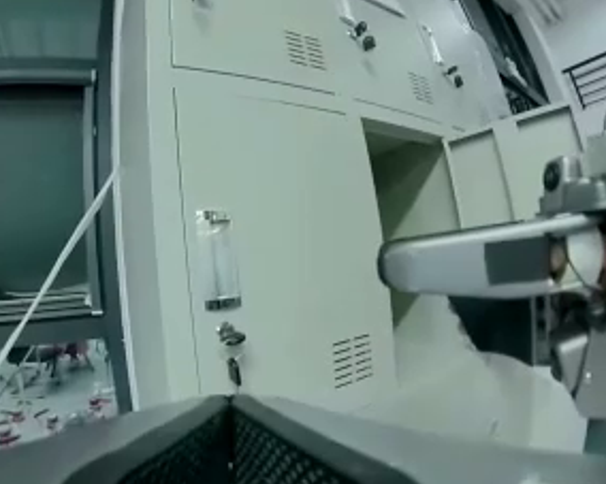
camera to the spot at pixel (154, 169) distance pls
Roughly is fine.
That's 29 cm.
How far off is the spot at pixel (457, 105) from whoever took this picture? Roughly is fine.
Maybe 70 cm.
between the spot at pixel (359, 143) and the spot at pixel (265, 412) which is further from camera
I'd go with the spot at pixel (359, 143).
